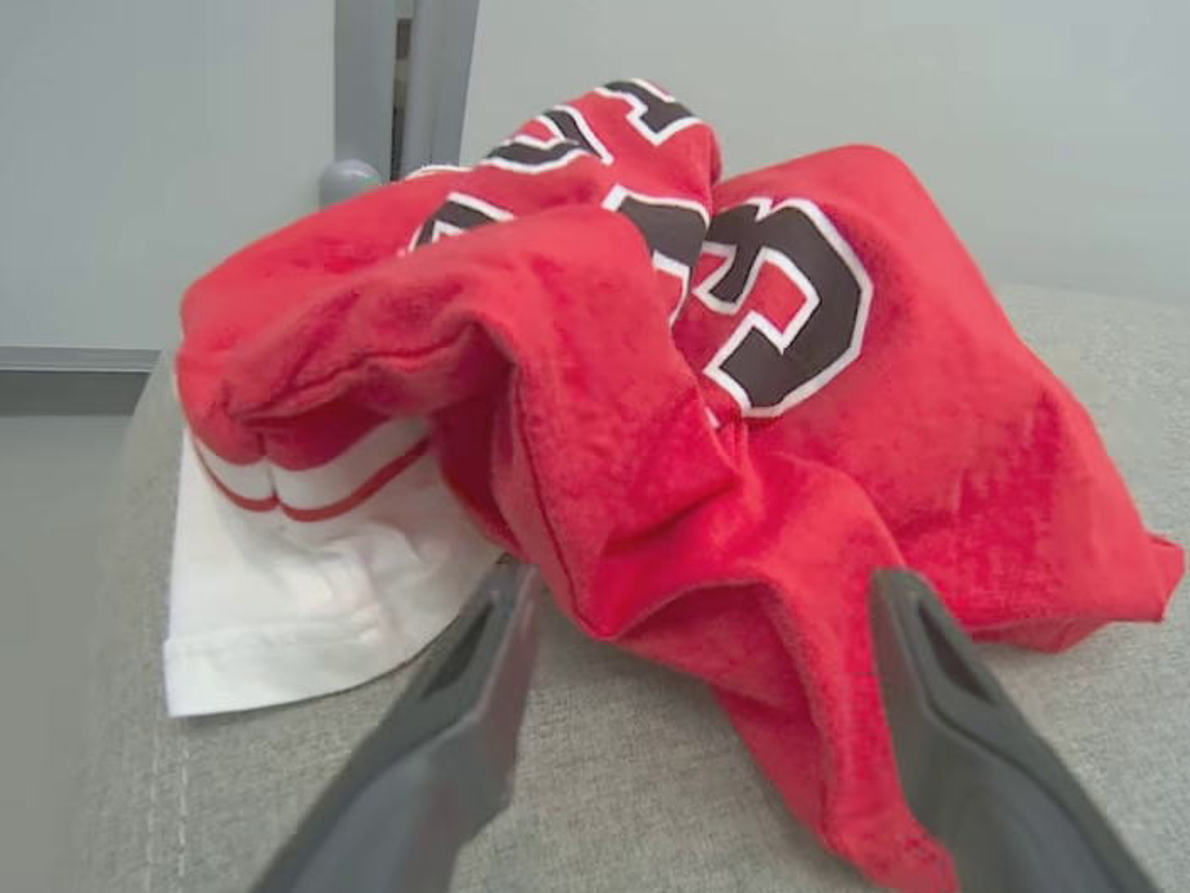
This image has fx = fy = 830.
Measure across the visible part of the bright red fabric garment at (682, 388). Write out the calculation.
True size ≈ 22.3 cm
Edge pixels: (376, 191), (1074, 641)
Apparent size = √((1074 − 376)² + (641 − 191)²) = 830 px
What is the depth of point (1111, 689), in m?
0.223
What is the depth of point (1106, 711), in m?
0.217
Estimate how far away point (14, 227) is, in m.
0.490
